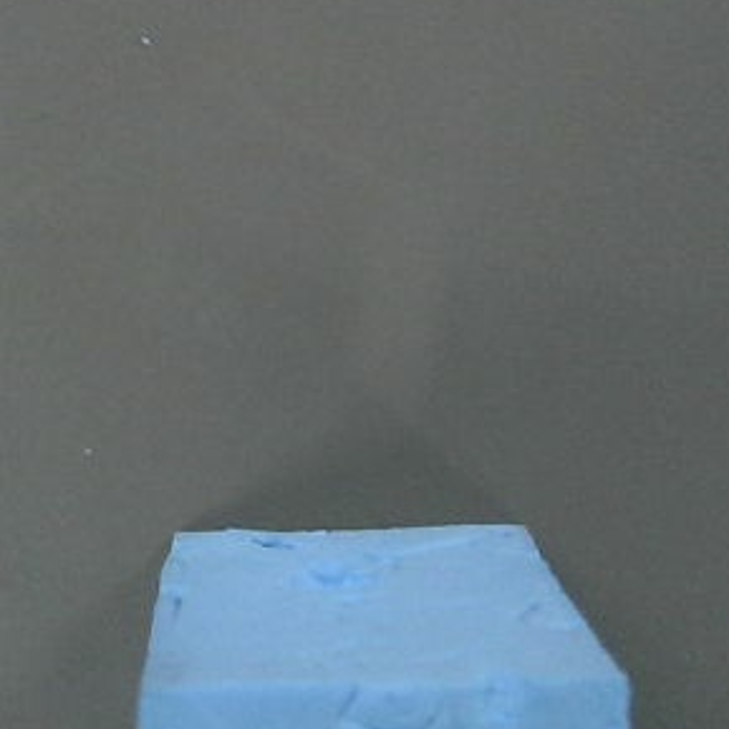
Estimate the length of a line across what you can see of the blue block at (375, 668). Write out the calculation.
Actual size ≈ 5.9 cm
Edge pixels: (147, 668), (616, 668)
Size in pixels = 616 - 147 = 469 px
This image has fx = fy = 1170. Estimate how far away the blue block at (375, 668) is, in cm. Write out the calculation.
Distance from the camera = focal length × actual size / size in pixels = 1170 × 5.9 / 469 = 14.7 cm
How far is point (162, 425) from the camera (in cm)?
20.3
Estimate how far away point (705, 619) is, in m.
0.20
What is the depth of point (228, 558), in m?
0.19
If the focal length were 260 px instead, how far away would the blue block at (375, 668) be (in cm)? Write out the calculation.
Distance from the camera = focal length × actual size / size in pixels = 260 × 5.9 / 469 = 3.3 cm
